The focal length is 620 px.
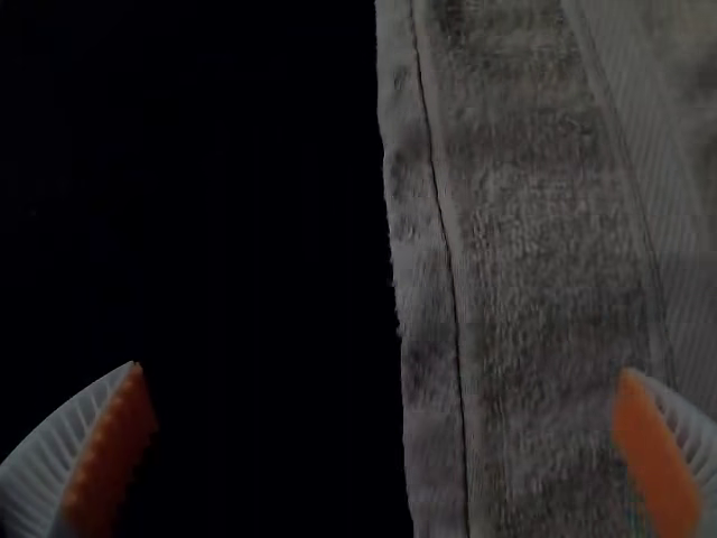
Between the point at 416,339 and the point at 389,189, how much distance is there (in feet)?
0.133

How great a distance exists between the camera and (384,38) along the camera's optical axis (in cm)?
17.7

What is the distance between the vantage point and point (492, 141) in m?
0.164

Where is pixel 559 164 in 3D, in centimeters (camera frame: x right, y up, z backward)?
(4.7, 3.2, -16.2)

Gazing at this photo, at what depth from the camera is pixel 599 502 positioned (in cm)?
13.7

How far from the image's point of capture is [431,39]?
6.88 inches

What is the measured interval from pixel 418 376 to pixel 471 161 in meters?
0.059

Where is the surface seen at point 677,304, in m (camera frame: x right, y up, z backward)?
(0.078, -0.006, -0.150)

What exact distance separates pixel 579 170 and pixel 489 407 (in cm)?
6.9

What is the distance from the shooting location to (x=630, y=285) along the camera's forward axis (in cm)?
15.2

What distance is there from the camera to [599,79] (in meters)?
0.169

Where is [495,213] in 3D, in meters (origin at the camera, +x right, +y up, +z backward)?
(0.028, 0.017, -0.159)

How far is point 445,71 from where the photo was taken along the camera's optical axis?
0.562ft

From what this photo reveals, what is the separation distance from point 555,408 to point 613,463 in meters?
0.022

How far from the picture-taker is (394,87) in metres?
0.171

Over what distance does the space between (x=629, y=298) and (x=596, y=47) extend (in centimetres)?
8.1

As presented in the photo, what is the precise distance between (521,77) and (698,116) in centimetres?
5.9

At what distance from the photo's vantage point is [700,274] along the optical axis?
5.96 inches
